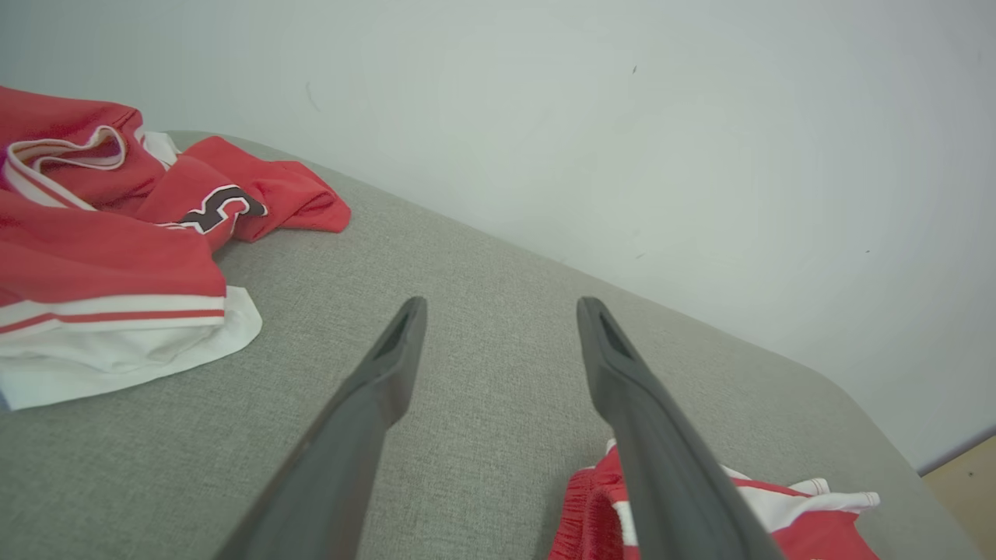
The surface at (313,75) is 1.6 cm above the bed.
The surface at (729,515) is 16.4 cm above the bed.
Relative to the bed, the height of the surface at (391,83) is 4.7 cm.
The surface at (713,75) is 23.1 cm above the bed.
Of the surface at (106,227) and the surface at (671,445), the surface at (671,445) is higher.
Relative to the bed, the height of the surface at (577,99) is 13.0 cm.
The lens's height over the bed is 20.6 cm.
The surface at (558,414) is 0.0 cm above the bed.
